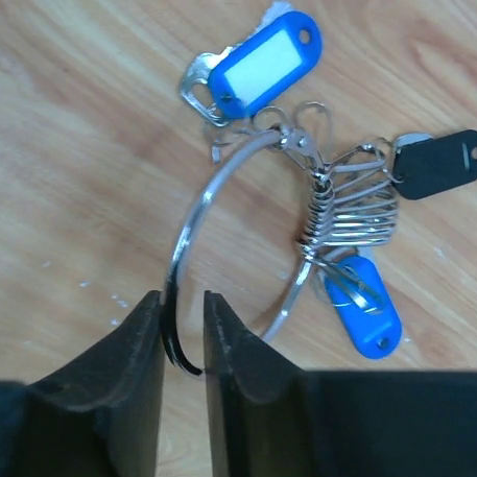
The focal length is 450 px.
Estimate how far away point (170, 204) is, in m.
0.163
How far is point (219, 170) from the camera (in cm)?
16.2
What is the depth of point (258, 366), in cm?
8.4
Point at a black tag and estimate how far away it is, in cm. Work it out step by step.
Pixel: (438, 164)
Edges: (434, 139), (447, 189)
Size in pixels = sqrt((447 - 434)**2 + (189 - 139)**2) = 52 px
Actual size ~ 2.1 cm
Depth = focal length * actual size / size in pixels = 450 * 2.1 / 52 = 18.2 cm
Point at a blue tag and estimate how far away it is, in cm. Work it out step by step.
Pixel: (275, 57)
Edges: (216, 104), (315, 24)
Size in pixels = sqrt((315 - 216)**2 + (104 - 24)**2) = 127 px
Actual size ~ 4.4 cm
Depth = focal length * actual size / size in pixels = 450 * 4.4 / 127 = 15.6 cm
